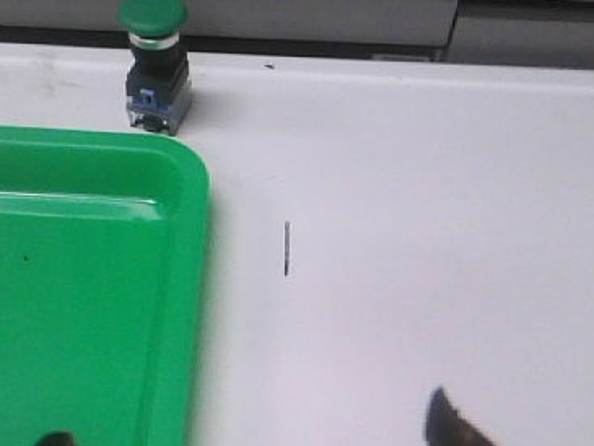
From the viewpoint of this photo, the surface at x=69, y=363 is 37.0 cm away.
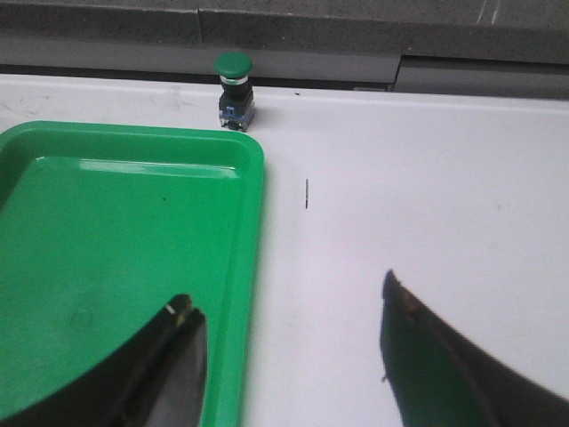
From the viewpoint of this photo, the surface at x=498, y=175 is 45.3 cm away.
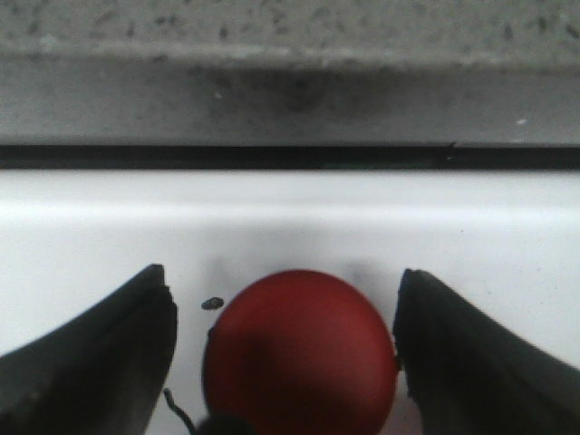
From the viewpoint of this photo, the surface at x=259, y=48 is 8.0 cm away.
